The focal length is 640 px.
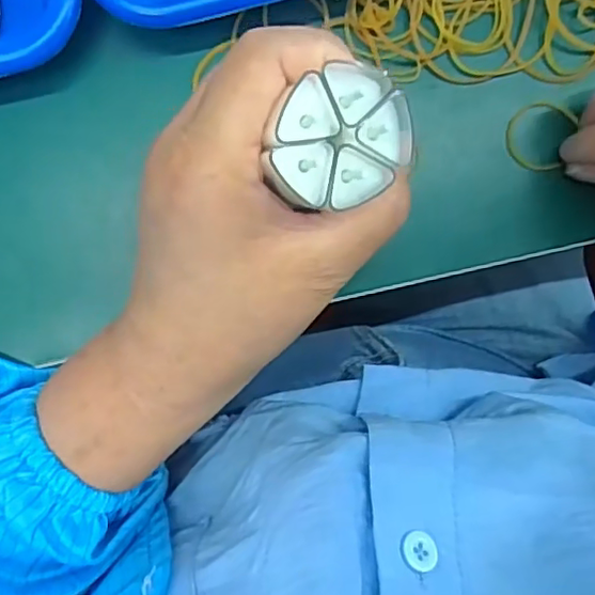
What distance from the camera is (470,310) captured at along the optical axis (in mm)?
434

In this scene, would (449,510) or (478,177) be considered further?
(478,177)

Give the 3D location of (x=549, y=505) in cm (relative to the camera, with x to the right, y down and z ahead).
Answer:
(8.7, 7.1, 22.0)

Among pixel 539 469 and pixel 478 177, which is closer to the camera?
pixel 539 469

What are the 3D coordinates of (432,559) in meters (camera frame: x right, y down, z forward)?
(0.042, 0.082, 0.202)

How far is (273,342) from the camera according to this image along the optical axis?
20.9 centimetres

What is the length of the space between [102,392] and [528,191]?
0.203 metres

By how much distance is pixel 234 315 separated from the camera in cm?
20.2

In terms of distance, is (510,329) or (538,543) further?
(510,329)

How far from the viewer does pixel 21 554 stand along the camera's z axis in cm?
23.0

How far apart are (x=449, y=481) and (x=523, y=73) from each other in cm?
18.4

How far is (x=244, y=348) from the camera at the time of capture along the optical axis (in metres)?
0.208

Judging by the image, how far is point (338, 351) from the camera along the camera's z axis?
0.363 metres

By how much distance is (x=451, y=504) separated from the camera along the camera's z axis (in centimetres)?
21.6

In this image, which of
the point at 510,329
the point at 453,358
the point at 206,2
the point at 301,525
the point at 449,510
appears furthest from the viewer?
the point at 510,329

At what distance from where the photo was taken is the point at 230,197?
7.42 inches

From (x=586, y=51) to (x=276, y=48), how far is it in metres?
0.175

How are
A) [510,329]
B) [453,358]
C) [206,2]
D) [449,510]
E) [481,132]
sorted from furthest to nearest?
[510,329]
[453,358]
[481,132]
[206,2]
[449,510]

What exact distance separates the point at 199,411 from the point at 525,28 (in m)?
0.218

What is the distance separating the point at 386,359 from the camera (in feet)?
1.140

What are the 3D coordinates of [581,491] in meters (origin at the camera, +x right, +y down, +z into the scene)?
(0.099, 0.068, 0.224)

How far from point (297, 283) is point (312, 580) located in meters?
0.086

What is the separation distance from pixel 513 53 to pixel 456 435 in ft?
0.563
